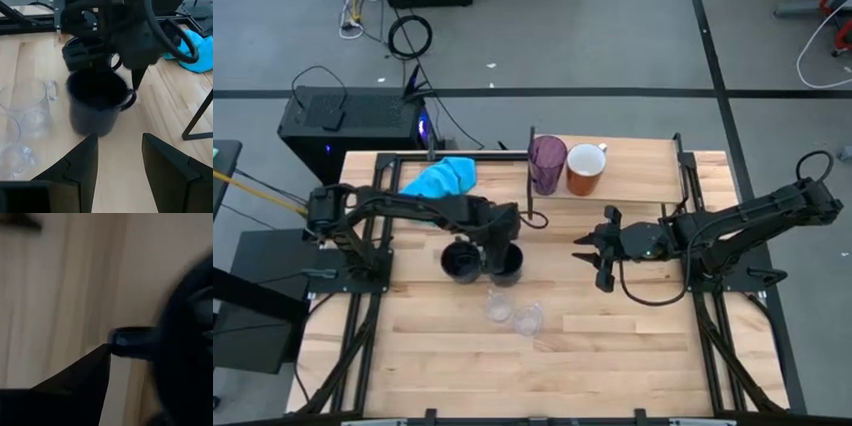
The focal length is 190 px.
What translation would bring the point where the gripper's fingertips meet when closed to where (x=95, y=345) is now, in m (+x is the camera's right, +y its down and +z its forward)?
(-0.034, 0.002, 0.059)

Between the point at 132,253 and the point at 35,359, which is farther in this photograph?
the point at 35,359

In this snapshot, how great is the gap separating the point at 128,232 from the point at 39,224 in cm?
7.4

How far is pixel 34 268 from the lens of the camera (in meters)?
0.171

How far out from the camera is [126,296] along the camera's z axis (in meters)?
0.158

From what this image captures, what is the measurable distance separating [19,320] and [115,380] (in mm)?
97

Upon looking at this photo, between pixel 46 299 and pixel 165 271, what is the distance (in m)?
0.103

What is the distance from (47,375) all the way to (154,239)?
14.6 centimetres

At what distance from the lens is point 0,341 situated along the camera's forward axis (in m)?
0.181

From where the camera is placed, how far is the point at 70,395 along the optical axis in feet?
0.187

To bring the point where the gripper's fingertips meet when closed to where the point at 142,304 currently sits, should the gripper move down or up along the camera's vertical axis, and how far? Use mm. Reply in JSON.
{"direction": "up", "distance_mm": 32}

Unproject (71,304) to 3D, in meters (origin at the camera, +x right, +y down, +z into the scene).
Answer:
(-0.028, -0.013, 0.167)

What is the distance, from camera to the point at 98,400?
0.270ft

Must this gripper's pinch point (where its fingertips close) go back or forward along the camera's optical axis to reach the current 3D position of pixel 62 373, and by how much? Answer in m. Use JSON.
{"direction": "back", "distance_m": 0.035}

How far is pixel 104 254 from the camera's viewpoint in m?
0.159

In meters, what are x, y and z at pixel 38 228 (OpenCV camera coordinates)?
(-0.055, -0.075, 0.168)

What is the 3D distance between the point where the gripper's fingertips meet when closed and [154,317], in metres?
0.054

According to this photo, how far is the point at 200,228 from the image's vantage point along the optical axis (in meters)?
0.143

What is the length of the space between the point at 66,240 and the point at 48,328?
0.075 meters

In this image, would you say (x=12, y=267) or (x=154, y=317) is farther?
(x=12, y=267)

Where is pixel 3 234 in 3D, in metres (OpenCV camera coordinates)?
(-0.085, -0.072, 0.174)

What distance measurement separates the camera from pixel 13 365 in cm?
18.1

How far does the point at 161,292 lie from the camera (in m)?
0.152

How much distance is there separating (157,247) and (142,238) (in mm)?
14
